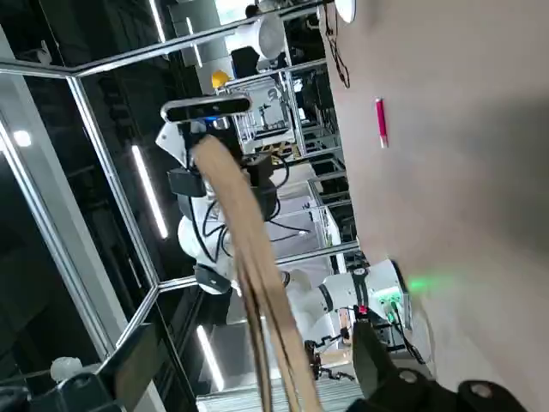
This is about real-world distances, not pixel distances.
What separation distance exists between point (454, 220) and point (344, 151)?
972mm

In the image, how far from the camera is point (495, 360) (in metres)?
0.558

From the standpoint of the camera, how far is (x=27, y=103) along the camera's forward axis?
97.76 inches

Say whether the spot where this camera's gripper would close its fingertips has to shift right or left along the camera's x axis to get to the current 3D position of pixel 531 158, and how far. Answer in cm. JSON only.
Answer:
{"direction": "right", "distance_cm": 30.0}

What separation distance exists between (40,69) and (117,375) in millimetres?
1612

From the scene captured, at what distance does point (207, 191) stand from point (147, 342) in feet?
0.999

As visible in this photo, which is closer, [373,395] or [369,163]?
[373,395]

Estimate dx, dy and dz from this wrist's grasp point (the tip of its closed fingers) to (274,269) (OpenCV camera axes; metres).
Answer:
(0.008, -0.028, -0.013)

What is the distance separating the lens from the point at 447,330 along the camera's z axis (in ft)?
2.452

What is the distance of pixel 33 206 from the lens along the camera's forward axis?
1119 mm

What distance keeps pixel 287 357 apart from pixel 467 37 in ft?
1.609

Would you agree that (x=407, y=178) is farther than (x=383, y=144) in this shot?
No

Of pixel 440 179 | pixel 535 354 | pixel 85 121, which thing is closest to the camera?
pixel 535 354

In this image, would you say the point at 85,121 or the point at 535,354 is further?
the point at 85,121

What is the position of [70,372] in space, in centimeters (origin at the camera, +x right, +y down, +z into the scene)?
(-124.6, 100.2, 200.4)

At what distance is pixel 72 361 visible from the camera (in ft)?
6.693

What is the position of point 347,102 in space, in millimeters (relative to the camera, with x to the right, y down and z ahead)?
(268, -390, 1231)

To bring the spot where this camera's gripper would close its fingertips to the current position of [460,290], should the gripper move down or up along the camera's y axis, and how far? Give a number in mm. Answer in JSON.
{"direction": "down", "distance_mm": 105}

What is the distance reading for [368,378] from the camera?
11.0 centimetres

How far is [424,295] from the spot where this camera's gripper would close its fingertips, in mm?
826

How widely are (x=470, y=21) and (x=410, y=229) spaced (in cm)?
52.3

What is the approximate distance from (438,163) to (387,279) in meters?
0.542

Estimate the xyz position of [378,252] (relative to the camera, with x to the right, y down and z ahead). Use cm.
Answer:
(39.5, 17.4, 127.2)

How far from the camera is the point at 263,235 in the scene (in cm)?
14.1

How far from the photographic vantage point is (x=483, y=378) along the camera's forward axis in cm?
61.8

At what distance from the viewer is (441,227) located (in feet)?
2.152

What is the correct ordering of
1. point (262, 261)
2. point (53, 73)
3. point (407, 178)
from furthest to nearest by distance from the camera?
1. point (53, 73)
2. point (407, 178)
3. point (262, 261)
